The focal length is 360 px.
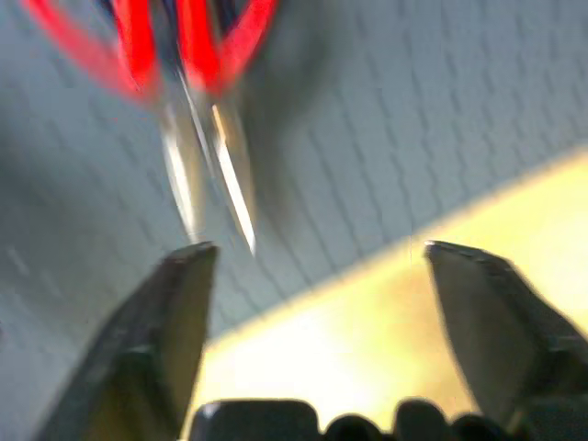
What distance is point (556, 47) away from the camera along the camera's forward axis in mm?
244

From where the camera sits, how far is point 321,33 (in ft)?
0.650

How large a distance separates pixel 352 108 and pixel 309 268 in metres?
0.142

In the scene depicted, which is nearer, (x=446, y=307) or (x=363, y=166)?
(x=446, y=307)

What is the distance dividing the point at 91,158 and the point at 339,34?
15.8 cm

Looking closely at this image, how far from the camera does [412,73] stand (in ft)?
0.747

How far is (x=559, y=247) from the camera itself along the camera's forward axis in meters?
0.248

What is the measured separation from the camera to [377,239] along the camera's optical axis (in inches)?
12.29

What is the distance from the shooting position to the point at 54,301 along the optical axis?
26.9cm

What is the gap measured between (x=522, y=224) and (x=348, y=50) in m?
0.184

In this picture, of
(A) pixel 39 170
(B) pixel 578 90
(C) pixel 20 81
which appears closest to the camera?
(C) pixel 20 81

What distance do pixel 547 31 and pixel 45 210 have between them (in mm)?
341

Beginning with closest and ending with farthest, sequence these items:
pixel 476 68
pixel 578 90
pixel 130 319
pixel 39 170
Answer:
pixel 130 319 < pixel 39 170 < pixel 476 68 < pixel 578 90

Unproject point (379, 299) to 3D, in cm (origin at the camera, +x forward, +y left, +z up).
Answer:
(27.8, -6.6, -5.9)

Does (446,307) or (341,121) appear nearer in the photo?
(446,307)

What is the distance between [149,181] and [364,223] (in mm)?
166

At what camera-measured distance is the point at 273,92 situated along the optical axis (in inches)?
8.30

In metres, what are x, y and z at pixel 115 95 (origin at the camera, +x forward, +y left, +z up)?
(0.190, 0.094, 0.068)

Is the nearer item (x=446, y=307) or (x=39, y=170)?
(x=446, y=307)

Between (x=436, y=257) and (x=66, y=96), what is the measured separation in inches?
7.60

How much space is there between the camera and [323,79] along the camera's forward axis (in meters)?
0.215

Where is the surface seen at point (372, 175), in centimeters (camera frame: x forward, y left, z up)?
(26.9, -5.9, 3.5)

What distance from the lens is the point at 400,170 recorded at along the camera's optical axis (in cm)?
27.3
